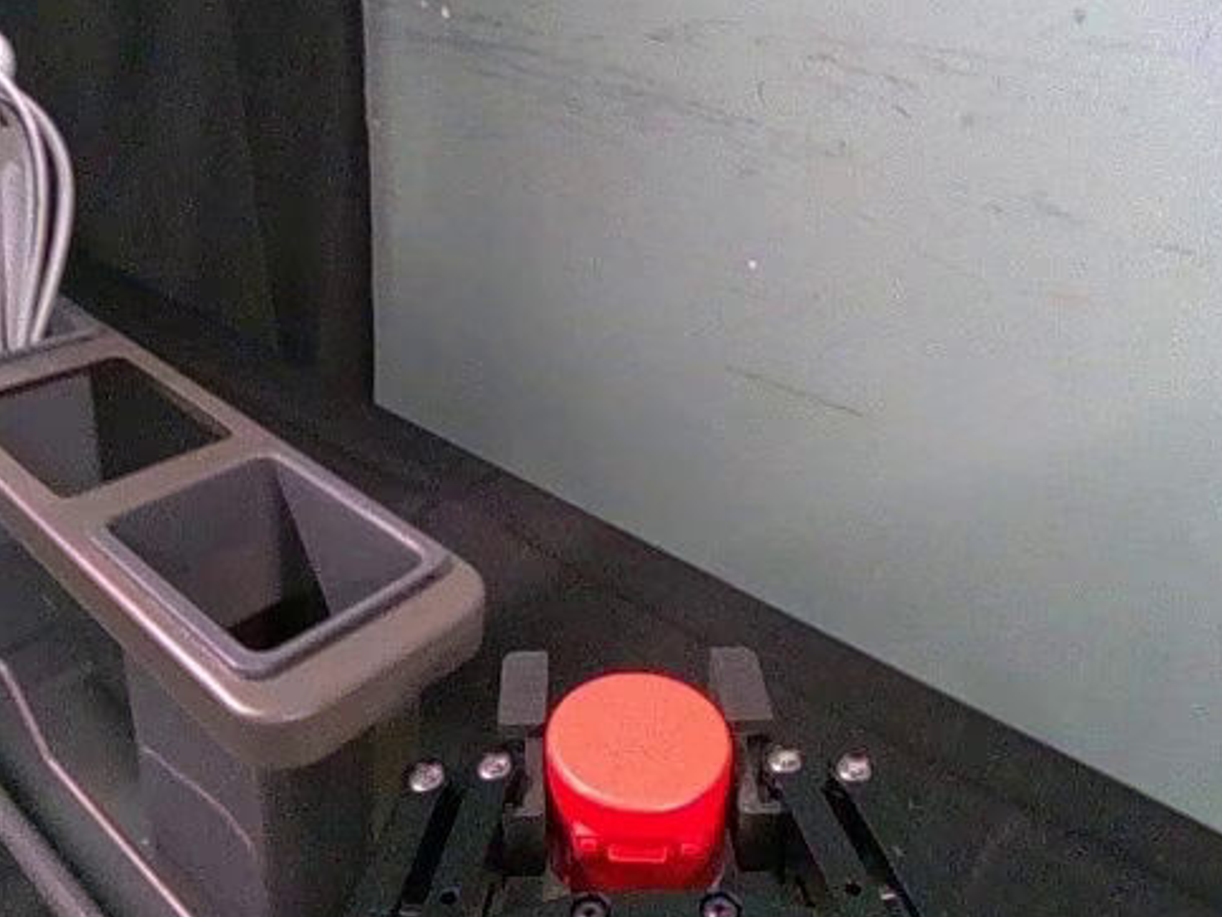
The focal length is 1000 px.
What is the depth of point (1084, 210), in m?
0.603
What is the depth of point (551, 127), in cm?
83.1
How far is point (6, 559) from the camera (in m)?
0.300
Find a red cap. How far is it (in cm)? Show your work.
Position in the image: (640, 746)
Edge pixels: (549, 781), (728, 781)
Size in pixels = 728 - 549 = 179 px
Real size ≈ 2.3 cm
Distance from the camera = focal length * real size / size in pixels = 1000 * 2.3 / 179 = 12.8 cm
